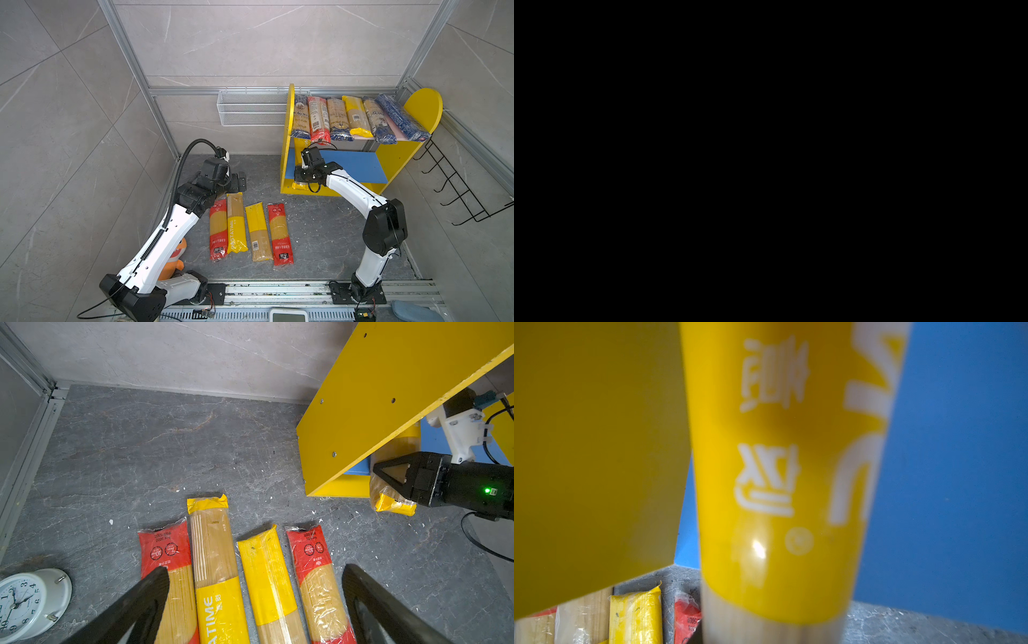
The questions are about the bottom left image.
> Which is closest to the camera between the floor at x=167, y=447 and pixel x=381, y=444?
Pixel x=381, y=444.
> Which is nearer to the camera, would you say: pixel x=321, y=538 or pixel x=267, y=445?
Pixel x=321, y=538.
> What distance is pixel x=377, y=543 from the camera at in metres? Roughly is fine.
0.45 metres.
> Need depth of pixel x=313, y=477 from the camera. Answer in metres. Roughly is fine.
0.43 metres.
